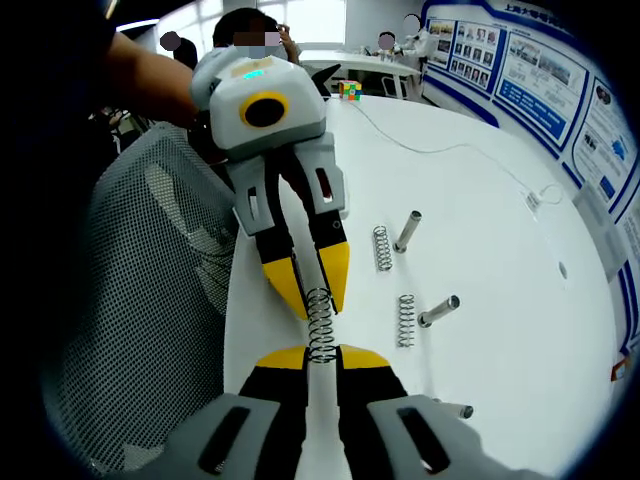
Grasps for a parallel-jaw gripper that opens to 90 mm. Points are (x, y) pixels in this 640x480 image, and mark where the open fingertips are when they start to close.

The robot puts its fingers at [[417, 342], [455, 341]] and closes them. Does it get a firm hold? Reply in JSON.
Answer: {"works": false, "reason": "misses"}

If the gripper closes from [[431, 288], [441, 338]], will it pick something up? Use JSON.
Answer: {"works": true}

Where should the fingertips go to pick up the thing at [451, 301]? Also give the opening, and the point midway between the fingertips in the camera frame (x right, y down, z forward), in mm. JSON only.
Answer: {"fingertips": [[420, 310], [453, 314]], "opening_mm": 37, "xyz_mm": [104, 60, 166]}

